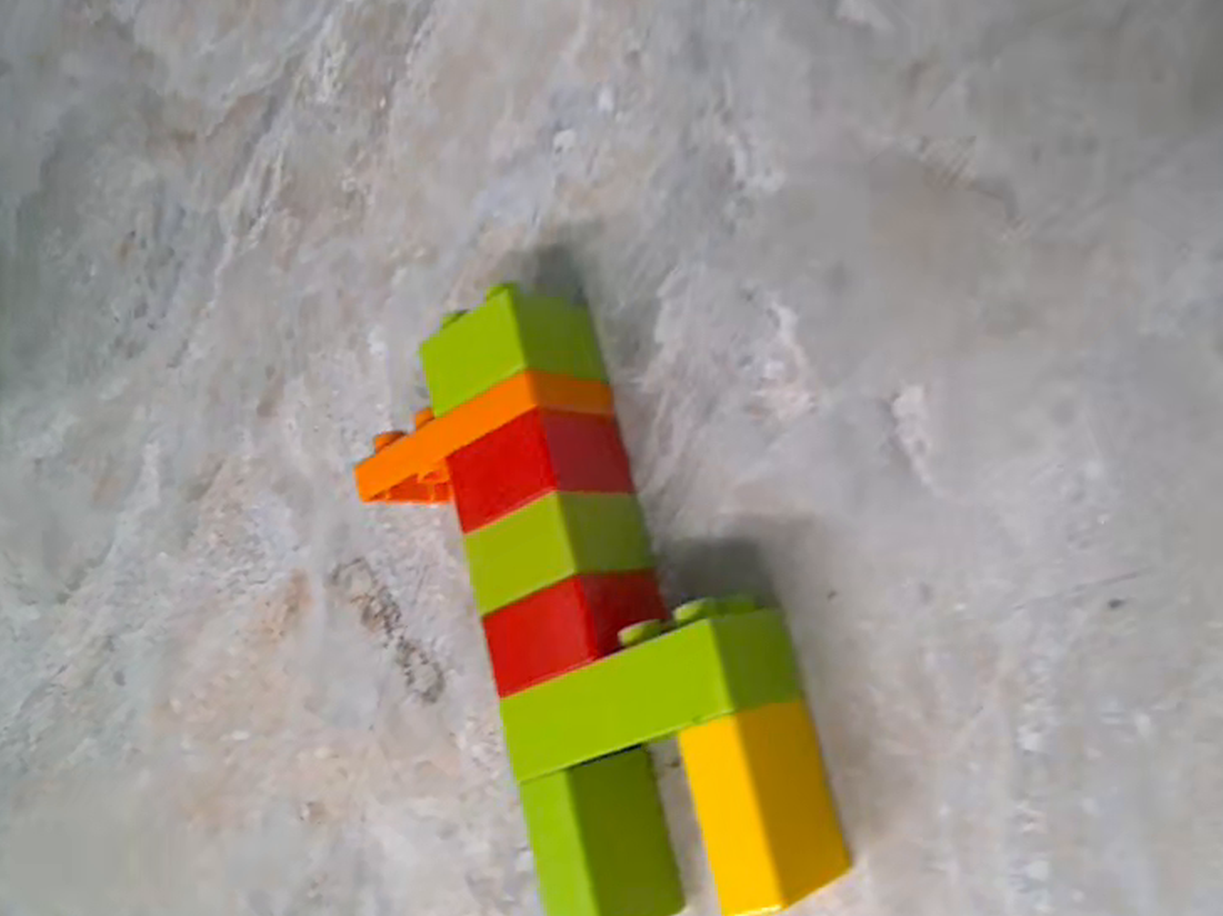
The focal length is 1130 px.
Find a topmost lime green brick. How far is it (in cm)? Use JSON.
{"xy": [524, 334], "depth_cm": 26.7}
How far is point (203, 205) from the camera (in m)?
0.368
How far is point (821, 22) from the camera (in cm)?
25.6
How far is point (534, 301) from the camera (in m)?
0.274
